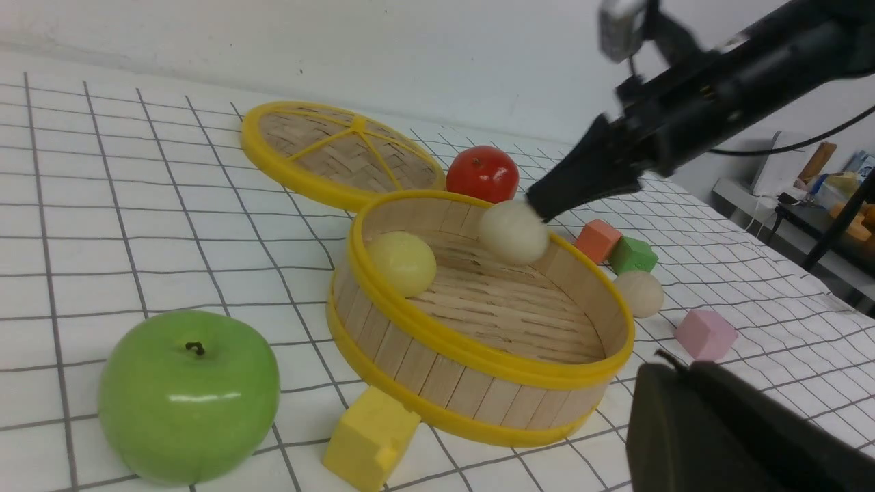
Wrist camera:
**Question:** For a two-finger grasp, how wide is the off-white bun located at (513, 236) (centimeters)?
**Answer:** 5.7 cm

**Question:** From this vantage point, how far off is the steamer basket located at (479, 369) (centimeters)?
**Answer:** 35.9 cm

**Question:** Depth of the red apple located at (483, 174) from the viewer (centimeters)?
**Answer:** 63.1 cm

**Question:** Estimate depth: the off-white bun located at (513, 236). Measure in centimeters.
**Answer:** 48.1 cm

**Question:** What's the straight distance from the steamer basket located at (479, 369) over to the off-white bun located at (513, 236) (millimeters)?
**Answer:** 151 mm

